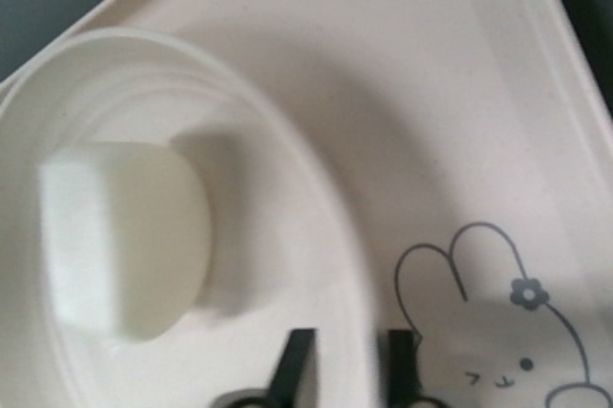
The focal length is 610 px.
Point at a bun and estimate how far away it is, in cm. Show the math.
Location: (122, 237)
Edges: (122, 142), (129, 341)
Size in pixels = sqrt((129 - 122)^2 + (341 - 142)^2) = 199 px
Physical size ≈ 6.1 cm
Distance from the camera = focal length * physical size / size in pixels = 610 * 6.1 / 199 = 18.7 cm
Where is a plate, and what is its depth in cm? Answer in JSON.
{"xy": [281, 254], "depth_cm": 20.4}
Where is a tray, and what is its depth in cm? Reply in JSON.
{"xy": [498, 81], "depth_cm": 17.0}
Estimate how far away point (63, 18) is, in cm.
24.6
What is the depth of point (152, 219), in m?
0.189
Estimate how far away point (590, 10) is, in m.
0.162
